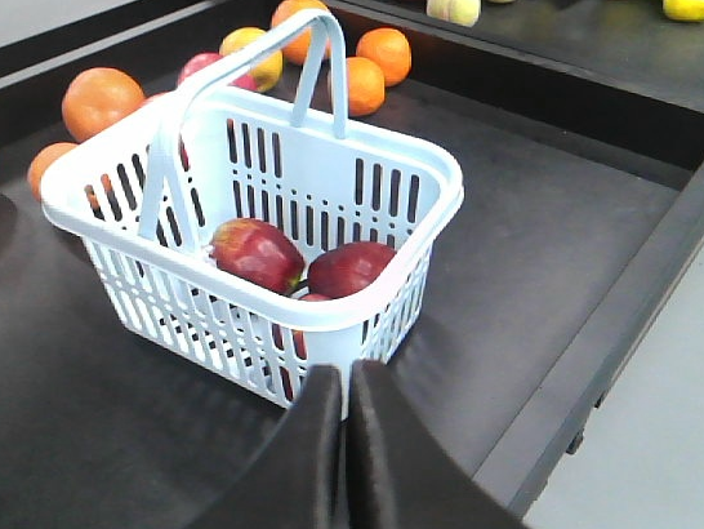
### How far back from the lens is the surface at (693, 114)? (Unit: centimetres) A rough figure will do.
67

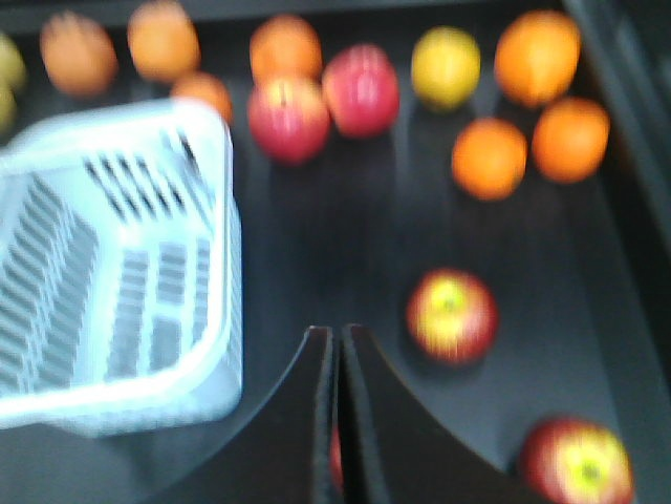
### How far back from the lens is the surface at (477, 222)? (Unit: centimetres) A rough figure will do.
56

